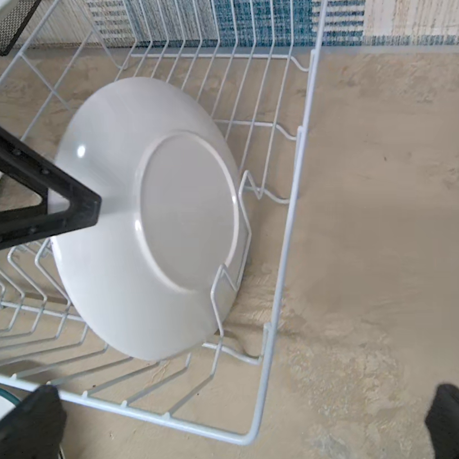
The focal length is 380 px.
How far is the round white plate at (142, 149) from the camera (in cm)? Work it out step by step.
Real span ~ 18.0 cm
Opposite edges: (121, 80), (171, 355)
Apparent span = sqrt((171 - 121)**2 + (355 - 80)**2) = 280 px
Depth = focal length * real span / apparent span = 380 * 18.0 / 280 = 24.4 cm
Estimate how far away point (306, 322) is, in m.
0.330
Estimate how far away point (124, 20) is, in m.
0.579
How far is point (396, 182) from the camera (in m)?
0.386
